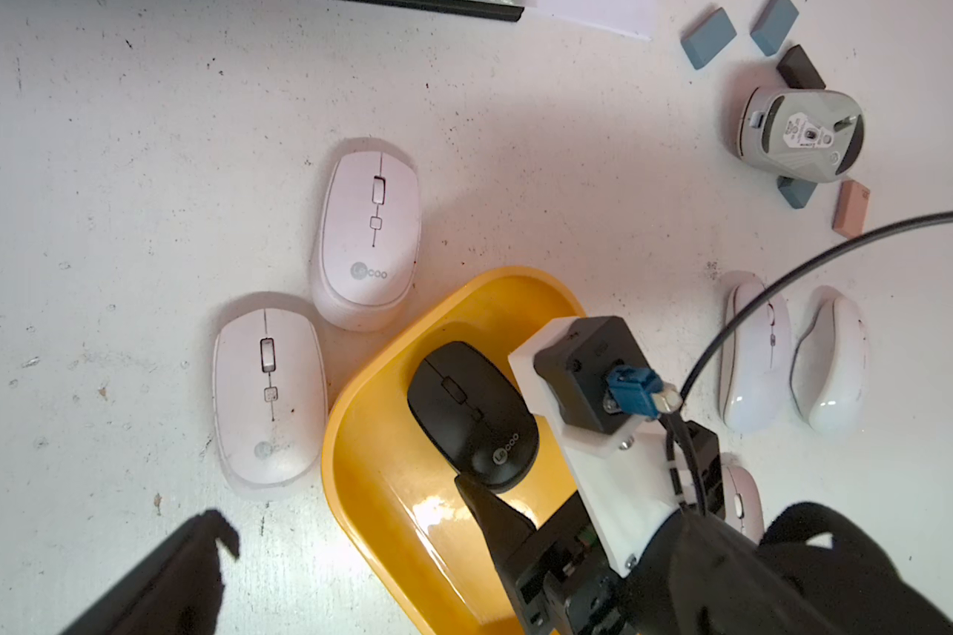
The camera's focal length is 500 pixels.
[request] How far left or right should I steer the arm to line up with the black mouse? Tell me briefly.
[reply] Should be 0.015 m right.
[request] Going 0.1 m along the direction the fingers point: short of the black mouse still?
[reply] Yes.
